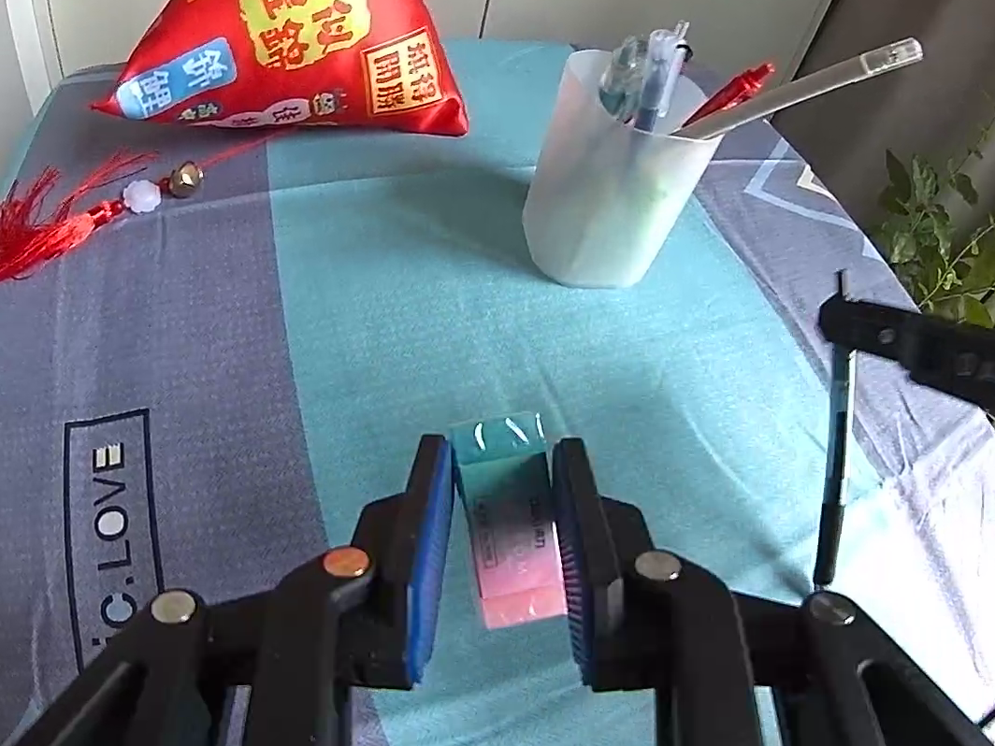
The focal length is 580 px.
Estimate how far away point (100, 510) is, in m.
0.161
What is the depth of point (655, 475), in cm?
22.3
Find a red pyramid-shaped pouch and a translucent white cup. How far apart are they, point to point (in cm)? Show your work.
Red pyramid-shaped pouch: at (301, 22), depth ≈ 23.7 cm
Translucent white cup: at (608, 191), depth ≈ 23.3 cm
Gap across the image ≈ 16.6 cm
Depth gap = 23.7 − 23.3 = 0.4 cm
Straight-line distance = √(gap across the image² + depth gap²) = √(16.6² + 0.4²) = 16.6 cm
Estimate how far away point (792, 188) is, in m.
0.390
